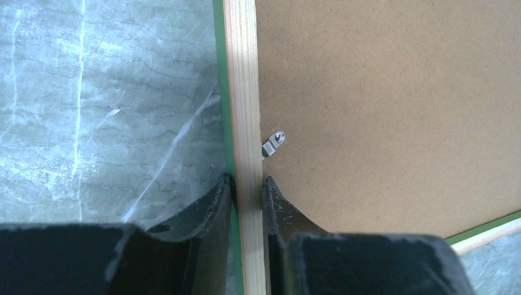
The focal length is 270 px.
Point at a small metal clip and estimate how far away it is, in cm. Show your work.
Pixel: (277, 138)
Opposite edges: (262, 154), (283, 132)
Size in pixels = √((283 - 262)² + (154 - 132)²) = 30 px
Real size ≈ 1.8 cm
Distance = focal length × real size / size in pixels = 270 × 1.8 / 30 = 16.2 cm
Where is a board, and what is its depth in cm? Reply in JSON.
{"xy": [389, 75], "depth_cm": 17.1}
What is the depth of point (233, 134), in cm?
13.5
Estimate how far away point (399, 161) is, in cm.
19.3
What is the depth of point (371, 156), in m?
0.181
